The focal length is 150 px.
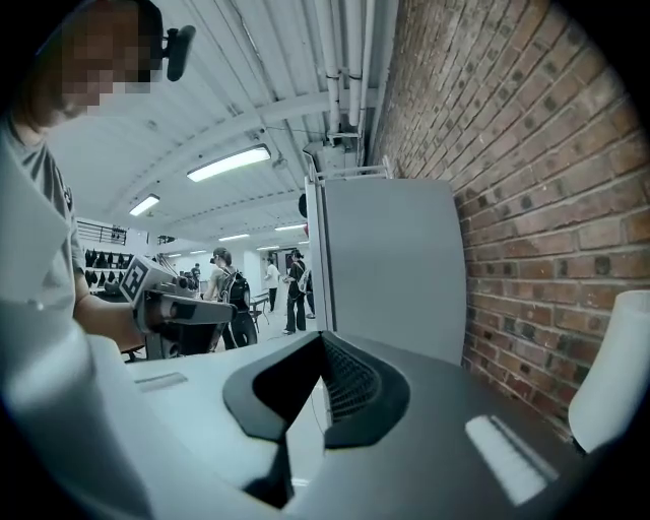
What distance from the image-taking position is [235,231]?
3560 millimetres

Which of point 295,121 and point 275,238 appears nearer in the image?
point 295,121

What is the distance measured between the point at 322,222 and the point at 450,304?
20.69 inches

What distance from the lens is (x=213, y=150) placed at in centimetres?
159.8

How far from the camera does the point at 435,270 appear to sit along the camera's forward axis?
443 millimetres

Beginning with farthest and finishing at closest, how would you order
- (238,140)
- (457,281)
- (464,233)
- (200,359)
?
(238,140)
(464,233)
(457,281)
(200,359)

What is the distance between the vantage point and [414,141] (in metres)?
0.701

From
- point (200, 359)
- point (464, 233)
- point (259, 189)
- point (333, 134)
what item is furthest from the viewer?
point (259, 189)

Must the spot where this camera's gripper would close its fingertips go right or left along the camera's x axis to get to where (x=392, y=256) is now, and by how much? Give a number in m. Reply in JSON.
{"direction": "right", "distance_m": 0.223}

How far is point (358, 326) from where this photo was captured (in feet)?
1.479

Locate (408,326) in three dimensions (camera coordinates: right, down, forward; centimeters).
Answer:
(27.8, 23.0, 43.8)

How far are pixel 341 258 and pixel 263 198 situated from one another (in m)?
3.399

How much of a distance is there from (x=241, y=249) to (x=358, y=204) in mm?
3901

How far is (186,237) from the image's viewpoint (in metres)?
3.581

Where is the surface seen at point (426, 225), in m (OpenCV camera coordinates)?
(0.344, -0.103, 0.453)

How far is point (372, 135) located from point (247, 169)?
1.981 m

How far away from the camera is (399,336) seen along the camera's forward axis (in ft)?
1.436

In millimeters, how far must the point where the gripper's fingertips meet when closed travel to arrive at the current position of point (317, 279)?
355

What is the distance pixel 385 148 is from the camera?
3.885 feet

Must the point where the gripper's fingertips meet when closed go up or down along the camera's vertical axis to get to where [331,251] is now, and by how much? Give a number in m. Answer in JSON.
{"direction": "up", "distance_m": 0.069}

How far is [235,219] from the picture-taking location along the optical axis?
3.479 metres

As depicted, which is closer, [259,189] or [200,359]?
[200,359]

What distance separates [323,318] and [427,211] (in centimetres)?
49.6

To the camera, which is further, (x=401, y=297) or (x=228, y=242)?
(x=228, y=242)

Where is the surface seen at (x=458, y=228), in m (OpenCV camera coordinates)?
(0.489, -0.104, 0.444)

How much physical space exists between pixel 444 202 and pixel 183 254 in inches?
228.37

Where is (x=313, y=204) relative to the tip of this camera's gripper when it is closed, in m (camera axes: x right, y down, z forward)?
(-0.027, -0.220, 0.370)
